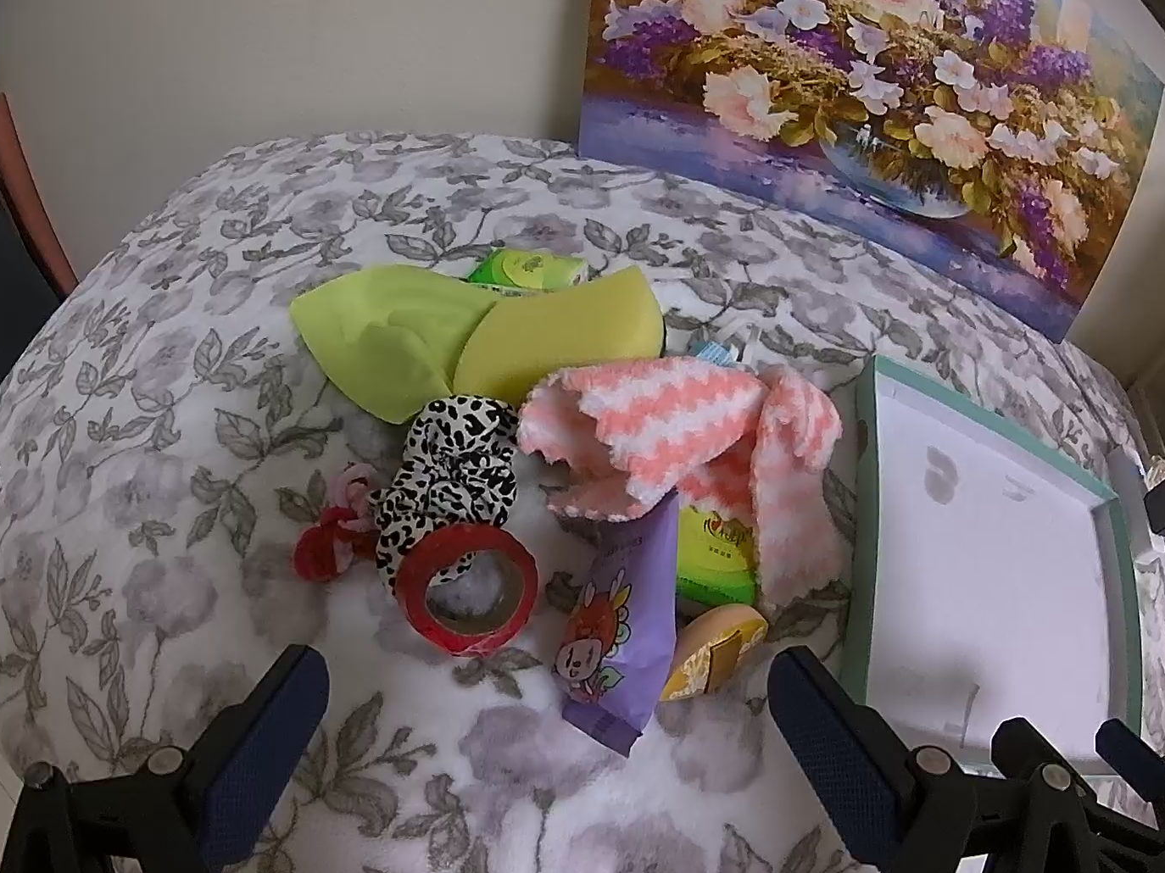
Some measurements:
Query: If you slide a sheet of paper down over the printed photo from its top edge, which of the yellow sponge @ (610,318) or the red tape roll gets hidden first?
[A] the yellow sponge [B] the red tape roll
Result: A
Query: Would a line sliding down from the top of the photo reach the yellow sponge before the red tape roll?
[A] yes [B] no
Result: A
